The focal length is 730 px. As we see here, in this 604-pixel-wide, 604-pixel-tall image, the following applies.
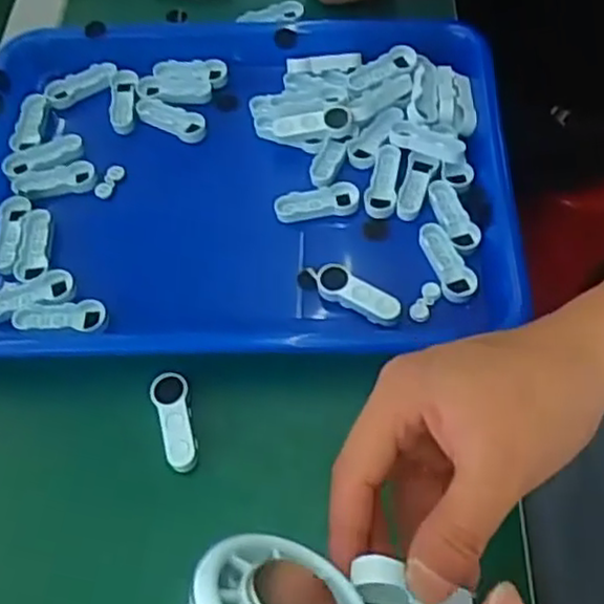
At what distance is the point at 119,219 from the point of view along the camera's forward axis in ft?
1.448

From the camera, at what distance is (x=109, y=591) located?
352 mm

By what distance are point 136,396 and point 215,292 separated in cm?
7.2

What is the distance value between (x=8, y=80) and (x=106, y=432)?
9.71 inches

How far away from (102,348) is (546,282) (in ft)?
2.067

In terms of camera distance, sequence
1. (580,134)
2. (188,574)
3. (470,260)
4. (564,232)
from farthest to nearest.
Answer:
(564,232) > (580,134) > (470,260) > (188,574)

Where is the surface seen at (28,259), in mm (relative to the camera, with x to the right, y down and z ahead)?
(-156, -25, 426)

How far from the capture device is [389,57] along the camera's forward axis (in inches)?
18.57

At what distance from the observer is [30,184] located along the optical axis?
0.449 m

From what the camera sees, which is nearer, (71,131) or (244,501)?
(244,501)

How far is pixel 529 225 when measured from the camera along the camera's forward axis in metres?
0.803

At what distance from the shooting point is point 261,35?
0.477m

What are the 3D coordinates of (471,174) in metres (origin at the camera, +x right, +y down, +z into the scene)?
(0.102, -0.077, 0.434)

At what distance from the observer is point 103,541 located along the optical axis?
36.4cm

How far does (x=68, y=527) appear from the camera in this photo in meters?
0.368

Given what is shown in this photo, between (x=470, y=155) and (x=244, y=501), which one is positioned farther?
(x=470, y=155)

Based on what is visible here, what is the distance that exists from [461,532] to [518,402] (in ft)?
0.153

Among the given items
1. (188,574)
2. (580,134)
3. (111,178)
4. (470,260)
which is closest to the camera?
(188,574)

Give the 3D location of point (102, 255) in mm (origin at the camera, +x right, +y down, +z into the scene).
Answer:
(-115, -27, 426)

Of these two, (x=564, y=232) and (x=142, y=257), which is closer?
(x=142, y=257)

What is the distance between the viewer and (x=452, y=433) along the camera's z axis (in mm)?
250

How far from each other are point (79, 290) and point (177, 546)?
15.0 centimetres

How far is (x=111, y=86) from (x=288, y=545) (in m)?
0.350
